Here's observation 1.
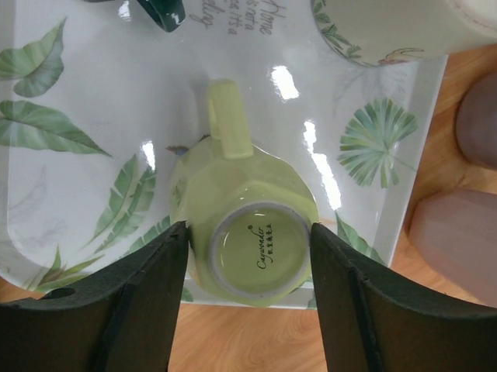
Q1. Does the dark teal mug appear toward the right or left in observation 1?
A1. left

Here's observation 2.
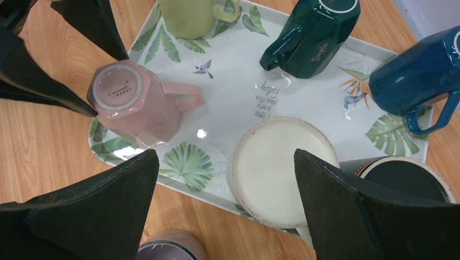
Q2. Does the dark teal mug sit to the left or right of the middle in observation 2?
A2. right

